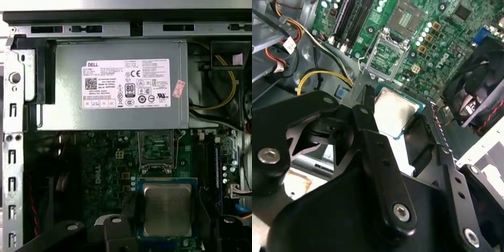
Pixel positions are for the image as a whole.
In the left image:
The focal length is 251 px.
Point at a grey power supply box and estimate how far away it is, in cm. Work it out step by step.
Location: (119, 84)
Edge pixels: (55, 85), (187, 83)
Span in pixels = √((187 − 55)² + (85 − 83)²) = 132 px
Physical span ≈ 11.6 cm
Distance = focal length × physical span ÷ span in pixels = 251 × 11.6 ÷ 132 = 22.1 cm
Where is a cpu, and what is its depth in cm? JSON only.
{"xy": [167, 208], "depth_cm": 15.1}
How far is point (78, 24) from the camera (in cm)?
21.2
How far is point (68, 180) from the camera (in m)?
0.28
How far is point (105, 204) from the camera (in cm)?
35.5
